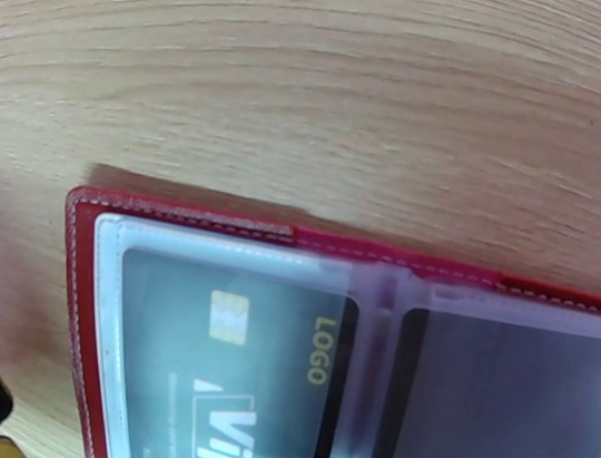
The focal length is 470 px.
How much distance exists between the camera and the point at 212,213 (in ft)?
0.329

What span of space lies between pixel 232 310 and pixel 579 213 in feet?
0.244

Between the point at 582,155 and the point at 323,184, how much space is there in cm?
5.3

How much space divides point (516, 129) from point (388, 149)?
26mm

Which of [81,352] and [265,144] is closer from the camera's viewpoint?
[265,144]

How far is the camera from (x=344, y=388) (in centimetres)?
9.3

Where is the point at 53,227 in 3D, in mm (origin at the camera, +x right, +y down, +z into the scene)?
(-68, -1, 116)

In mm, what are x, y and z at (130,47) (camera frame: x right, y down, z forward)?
(-40, -43, 100)

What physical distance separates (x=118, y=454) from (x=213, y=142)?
92 mm

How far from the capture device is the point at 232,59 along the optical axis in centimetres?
9.4

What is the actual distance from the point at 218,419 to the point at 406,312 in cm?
5.2

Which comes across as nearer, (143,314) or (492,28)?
(492,28)

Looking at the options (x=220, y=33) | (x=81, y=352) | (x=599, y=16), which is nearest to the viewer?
(x=599, y=16)

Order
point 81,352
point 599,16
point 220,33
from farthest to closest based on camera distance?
point 81,352 → point 220,33 → point 599,16

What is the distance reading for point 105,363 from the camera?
112mm

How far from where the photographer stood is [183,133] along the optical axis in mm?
100

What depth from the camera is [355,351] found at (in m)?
0.091

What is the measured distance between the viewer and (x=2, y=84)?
114mm

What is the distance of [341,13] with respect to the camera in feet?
0.282

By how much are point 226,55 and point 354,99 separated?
0.029 m

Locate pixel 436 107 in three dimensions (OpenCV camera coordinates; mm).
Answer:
(26, -23, 85)

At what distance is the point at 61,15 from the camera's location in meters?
0.104

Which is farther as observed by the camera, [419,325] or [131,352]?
[131,352]
